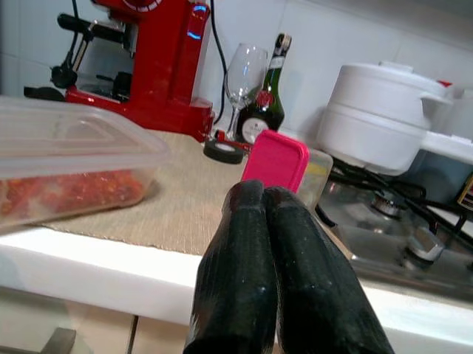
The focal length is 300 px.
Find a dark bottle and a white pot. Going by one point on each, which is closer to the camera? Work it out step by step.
Dark bottle: pixel (263, 114), depth ≈ 62.0 cm
White pot: pixel (383, 106), depth ≈ 50.2 cm
Compare the depths: 50.2 < 62.0
Answer: white pot
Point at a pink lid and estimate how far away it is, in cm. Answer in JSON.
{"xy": [278, 160], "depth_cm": 28.7}
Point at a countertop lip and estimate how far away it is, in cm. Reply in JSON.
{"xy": [45, 261], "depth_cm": 19.7}
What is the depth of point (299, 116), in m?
0.736
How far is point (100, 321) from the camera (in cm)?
22.9
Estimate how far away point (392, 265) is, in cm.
27.4
